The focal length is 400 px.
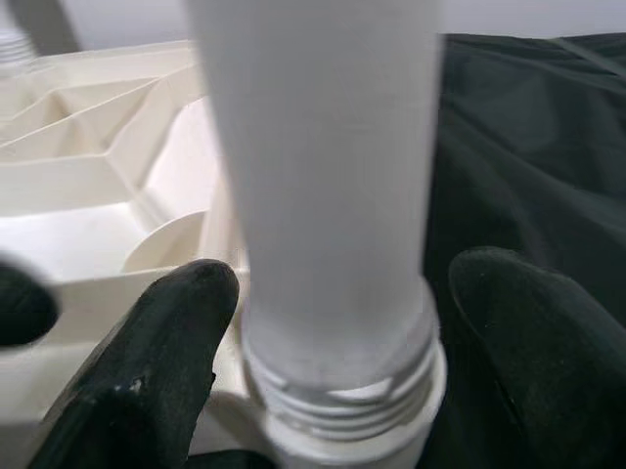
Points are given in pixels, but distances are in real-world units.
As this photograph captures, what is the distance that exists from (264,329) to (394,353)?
0.095 feet

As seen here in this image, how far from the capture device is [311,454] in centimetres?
8.6

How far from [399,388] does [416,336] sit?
12 mm

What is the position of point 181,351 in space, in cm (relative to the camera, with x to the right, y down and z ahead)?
(-2.3, 2.1, 6.8)

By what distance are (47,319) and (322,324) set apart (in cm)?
7.7

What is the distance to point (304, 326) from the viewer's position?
0.08m

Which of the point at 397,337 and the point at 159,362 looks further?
the point at 397,337

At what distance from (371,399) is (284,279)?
3.1 cm

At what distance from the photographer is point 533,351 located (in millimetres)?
69

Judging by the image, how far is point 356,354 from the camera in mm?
79

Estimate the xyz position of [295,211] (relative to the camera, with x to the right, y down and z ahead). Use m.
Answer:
(-0.003, -0.003, 0.065)

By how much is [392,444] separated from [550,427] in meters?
0.03

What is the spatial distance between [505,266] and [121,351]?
7.5cm

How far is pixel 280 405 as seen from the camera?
89 millimetres

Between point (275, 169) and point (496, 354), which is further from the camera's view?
point (496, 354)

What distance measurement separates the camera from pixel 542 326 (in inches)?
2.67

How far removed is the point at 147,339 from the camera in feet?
0.21

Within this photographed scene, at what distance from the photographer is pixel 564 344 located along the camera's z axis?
6.3 centimetres

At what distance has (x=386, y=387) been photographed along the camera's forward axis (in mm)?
82

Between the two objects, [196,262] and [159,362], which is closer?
[159,362]

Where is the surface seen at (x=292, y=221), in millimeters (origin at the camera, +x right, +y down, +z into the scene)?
(-3, -1, 66)
